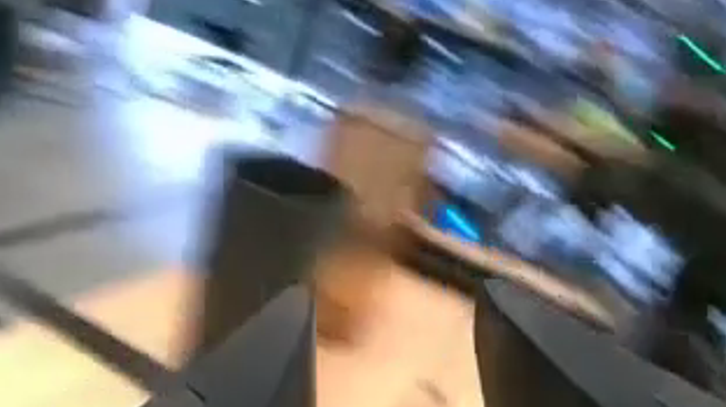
Kindly provide the distance between the spot at (126,336) and the spot at (459,89). (Unit: centimetres)
About 354.4 cm.
how far away is the spot at (459,89) from the camera in this shot
(Unit: centimetres)
About 386.8 cm.
Please verify whether the lens is less than 30 cm from the spot at (126,336). Answer yes or no.
No.
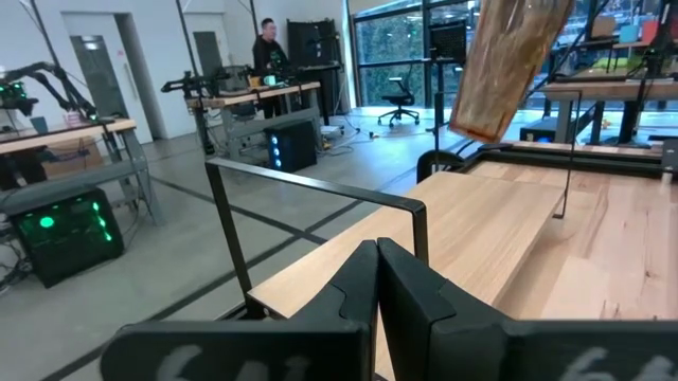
Kindly provide the distance between the spot at (82,319) and the spot at (111,291). (Unit: centimetres)
About 22.4 cm.
how far away is the spot at (314,150) from the camera in this shot
(Unit: centimetres)
About 361.6 cm.
Please verify whether the lens is less than 100 cm from the spot at (273,85). Answer yes or no.
No.
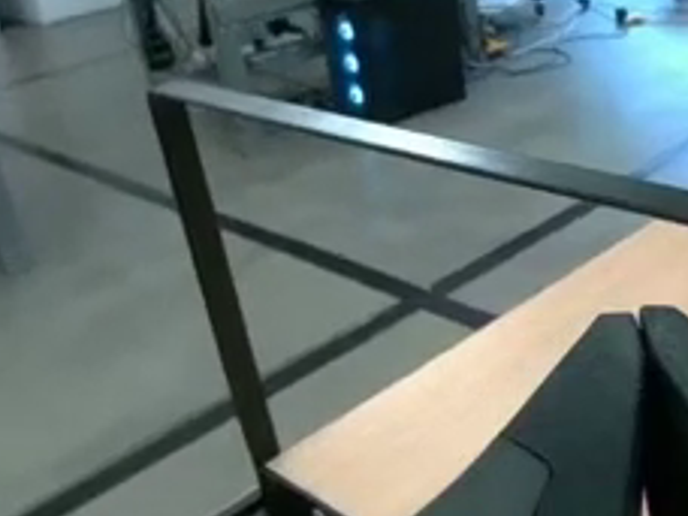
Kindly provide the distance between the spot at (644,149) and the spot at (629,113). (Unit: centimetres)
About 36.9 cm.
how far away is the spot at (200,1) from the camera in this shot
(Unit: centimetres)
About 350.0 cm.
Please verify whether the lens is less than 120 cm from the spot at (22,448). Answer yes or no.
No.
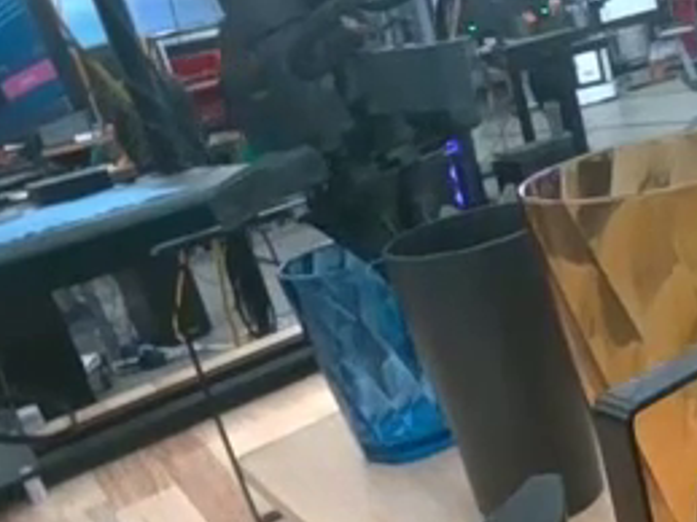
Kindly provide the distance between the spot at (604,114) and the spot at (558,224). (Unit: centimetres)
About 504.3 cm.
how far away is the spot at (367,90) from the camera in this shot
(Unit: centimetres)
About 48.2 cm.
Please verify whether the lens is less than 60 cm from the spot at (515,351). Answer yes or no.
Yes.
